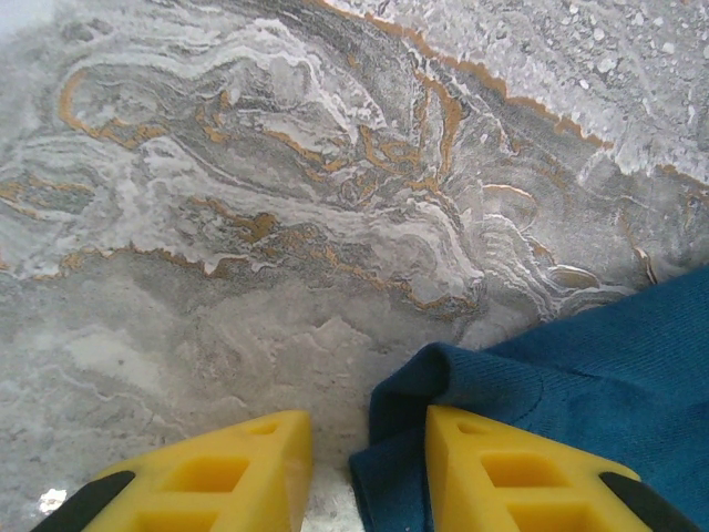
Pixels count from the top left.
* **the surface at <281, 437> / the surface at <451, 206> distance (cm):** 6.0
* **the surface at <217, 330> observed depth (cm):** 8.5
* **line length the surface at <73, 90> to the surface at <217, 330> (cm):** 4.9
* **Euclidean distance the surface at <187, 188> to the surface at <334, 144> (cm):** 3.0
